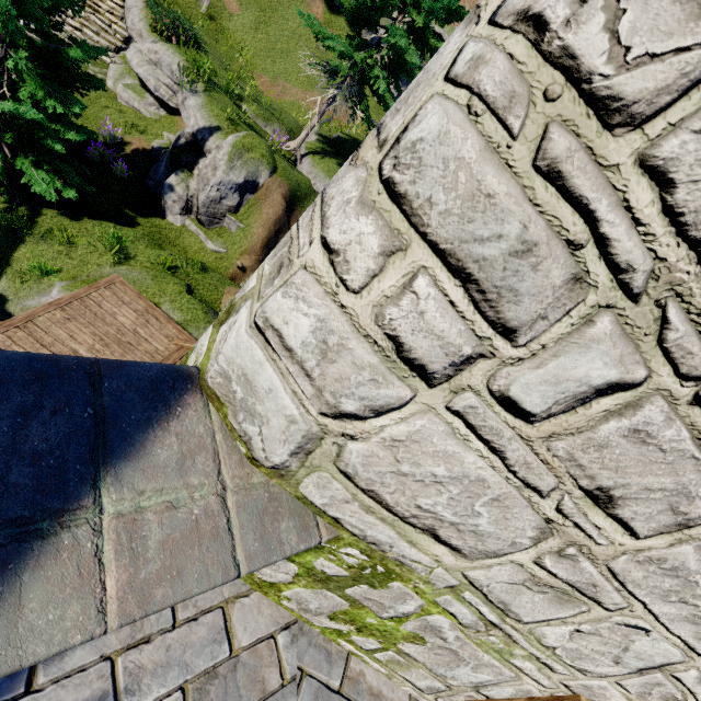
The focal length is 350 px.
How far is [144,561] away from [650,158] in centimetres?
183

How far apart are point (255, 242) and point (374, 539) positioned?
11.3 metres

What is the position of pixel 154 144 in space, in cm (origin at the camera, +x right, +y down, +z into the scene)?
(-665, -703, 1193)

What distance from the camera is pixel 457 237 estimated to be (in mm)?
1019

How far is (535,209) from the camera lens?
92 cm

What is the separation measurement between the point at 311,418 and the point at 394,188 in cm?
90

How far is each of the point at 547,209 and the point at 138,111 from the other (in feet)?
53.9

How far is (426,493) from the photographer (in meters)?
1.51

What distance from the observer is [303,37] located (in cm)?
1894

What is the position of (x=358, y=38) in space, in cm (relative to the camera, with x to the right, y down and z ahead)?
(27, -1021, 1148)

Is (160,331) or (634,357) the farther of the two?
(160,331)

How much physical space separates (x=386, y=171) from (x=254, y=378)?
0.96m

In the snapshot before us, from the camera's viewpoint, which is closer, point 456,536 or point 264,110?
point 456,536

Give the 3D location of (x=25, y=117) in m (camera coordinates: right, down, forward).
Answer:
(-6.93, -4.97, 7.48)

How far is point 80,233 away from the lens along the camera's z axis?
936 centimetres

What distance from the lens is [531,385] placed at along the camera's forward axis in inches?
44.8

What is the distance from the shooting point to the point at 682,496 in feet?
4.05

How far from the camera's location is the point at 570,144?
854 mm

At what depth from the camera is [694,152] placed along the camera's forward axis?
2.51 ft

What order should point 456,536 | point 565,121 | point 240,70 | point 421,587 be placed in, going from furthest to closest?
point 240,70 → point 421,587 → point 456,536 → point 565,121

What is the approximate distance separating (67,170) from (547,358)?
11.9m

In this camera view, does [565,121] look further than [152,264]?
No

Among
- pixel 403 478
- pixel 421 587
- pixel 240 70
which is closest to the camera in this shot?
pixel 403 478
